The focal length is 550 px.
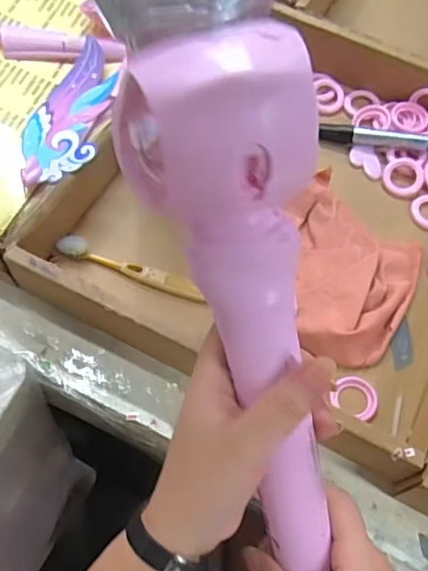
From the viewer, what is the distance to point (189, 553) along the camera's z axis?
26.7cm

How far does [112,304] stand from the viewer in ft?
1.349

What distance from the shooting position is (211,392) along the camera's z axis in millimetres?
274

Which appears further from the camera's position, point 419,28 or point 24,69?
point 419,28

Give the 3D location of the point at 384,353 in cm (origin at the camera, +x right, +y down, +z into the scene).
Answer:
(13.9, 5.6, 45.1)

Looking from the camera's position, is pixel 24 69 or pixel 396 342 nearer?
pixel 396 342

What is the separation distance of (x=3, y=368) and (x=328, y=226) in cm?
30.0

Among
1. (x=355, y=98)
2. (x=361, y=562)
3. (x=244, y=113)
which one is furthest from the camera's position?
(x=355, y=98)

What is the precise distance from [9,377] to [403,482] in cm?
30.2

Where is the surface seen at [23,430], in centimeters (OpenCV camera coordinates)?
(-16.2, 12.3, 46.0)

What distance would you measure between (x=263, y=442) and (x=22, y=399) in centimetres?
24.1

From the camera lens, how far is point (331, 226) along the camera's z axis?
0.508 m

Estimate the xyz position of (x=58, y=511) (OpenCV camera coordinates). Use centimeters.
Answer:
(-17.6, 25.4, 59.9)

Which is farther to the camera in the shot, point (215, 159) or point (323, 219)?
point (323, 219)

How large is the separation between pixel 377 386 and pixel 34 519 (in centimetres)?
37.2

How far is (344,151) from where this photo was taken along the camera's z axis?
0.561 metres

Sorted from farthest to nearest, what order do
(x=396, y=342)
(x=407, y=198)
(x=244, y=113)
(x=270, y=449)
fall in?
(x=407, y=198) > (x=396, y=342) > (x=270, y=449) > (x=244, y=113)

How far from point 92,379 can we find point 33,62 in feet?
1.015

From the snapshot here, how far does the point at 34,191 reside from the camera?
472 millimetres

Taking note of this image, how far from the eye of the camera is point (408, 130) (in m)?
0.577

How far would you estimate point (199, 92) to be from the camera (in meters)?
0.197

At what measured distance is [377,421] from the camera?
0.425m

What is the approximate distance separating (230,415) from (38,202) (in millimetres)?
273
